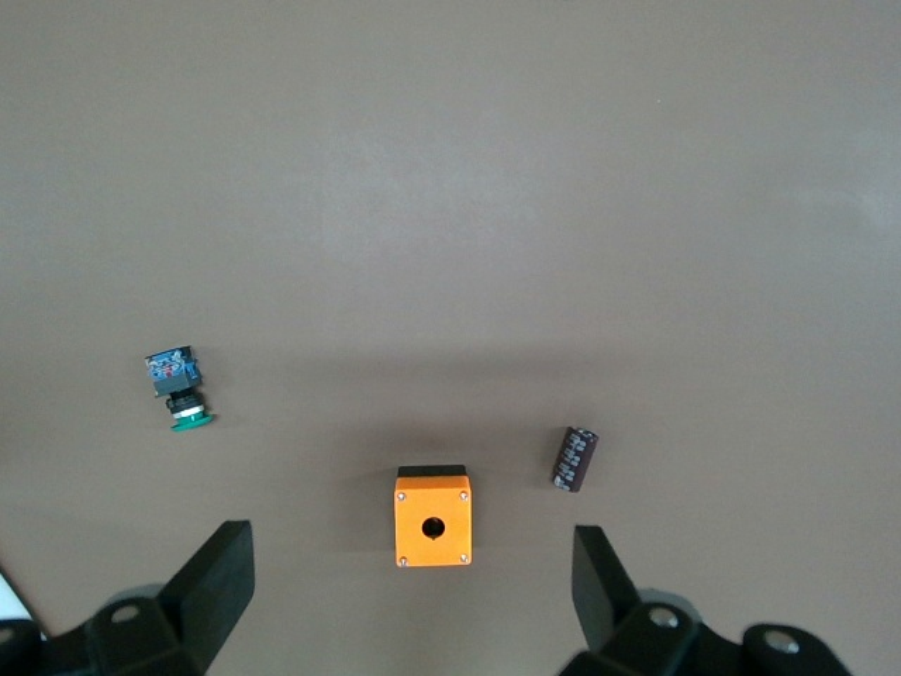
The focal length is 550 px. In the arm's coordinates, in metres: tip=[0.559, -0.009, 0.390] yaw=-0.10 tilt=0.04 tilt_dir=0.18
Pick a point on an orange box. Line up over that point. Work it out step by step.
Orange box: at (432, 493)
Spot straight below the gripper: (423, 359)
Error right in the image ~ 0.006 m
Error up in the image ~ -0.120 m
Image right, in the arm's axes = (cos(yaw), sin(yaw)) = (cos(-0.10), sin(-0.10)) = (0.995, -0.100)
Image up, in the arm's axes = (-sin(yaw), cos(yaw)) = (0.100, 0.995)
Move = error right * image right + error up * image up = 0.006 * (0.995, -0.100) + (-0.120) * (0.100, 0.995) = (-0.006, -0.120) m
New position = tip + move = (0.559, -0.009) + (-0.006, -0.120) = (0.553, -0.129) m
Length of the move = sqrt((-0.006)**2 + (-0.120)**2) = 0.120 m
Lined up to begin with (within 0.02 m)? 0.120 >= 0.02, so no
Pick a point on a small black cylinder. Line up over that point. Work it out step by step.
Small black cylinder: at (580, 442)
Spot straight below the gripper: (423, 359)
Error right in the image ~ 0.156 m
Error up in the image ~ -0.086 m
Image right, in the arm's axes = (cos(yaw), sin(yaw)) = (cos(-0.10), sin(-0.10)) = (0.995, -0.100)
Image up, in the arm's axes = (-sin(yaw), cos(yaw)) = (0.100, 0.995)
Move = error right * image right + error up * image up = 0.156 * (0.995, -0.100) + (-0.086) * (0.100, 0.995) = (0.147, -0.101) m
New position = tip + move = (0.559, -0.009) + (0.147, -0.101) = (0.706, -0.110) m
Length of the move = sqrt(0.147**2 + (-0.101)**2) = 0.178 m
Lined up to begin with (within 0.02 m)? 0.178 >= 0.02, so no
